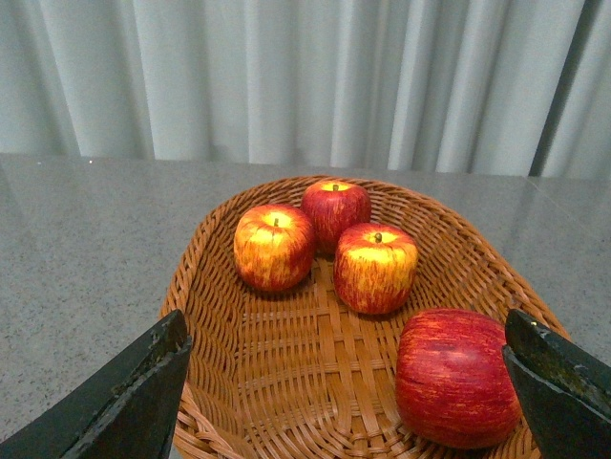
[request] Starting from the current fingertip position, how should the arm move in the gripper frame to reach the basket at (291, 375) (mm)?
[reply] The move is 18 millimeters left, 139 millimeters down and 96 millimeters forward.
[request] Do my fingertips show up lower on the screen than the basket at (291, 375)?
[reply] No.
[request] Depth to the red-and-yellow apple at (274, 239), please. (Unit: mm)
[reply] Roughly 293 millimeters from the viewpoint.
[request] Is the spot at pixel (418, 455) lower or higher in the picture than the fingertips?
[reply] In the picture, the spot at pixel (418, 455) appears lower than the fingertips.
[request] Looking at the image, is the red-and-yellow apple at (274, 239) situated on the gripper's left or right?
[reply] From what I can see, left.
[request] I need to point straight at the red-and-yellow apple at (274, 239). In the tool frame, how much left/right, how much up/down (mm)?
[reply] Aligning the claw with the red-and-yellow apple at (274, 239) in the gripper's frame takes 32 millimeters left and 80 millimeters down.
